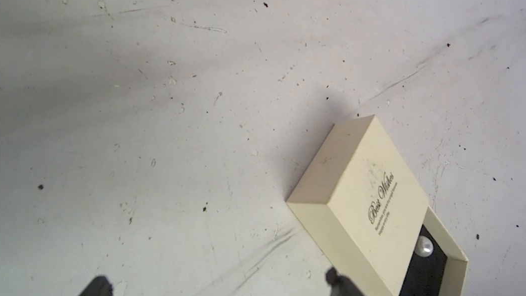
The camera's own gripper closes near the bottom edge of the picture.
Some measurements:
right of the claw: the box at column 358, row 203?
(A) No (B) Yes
B
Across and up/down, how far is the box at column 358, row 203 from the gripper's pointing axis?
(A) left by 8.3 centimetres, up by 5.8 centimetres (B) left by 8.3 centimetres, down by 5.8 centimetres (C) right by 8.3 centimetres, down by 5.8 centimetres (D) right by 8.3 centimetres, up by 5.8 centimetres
C
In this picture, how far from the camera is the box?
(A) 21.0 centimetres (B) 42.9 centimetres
A
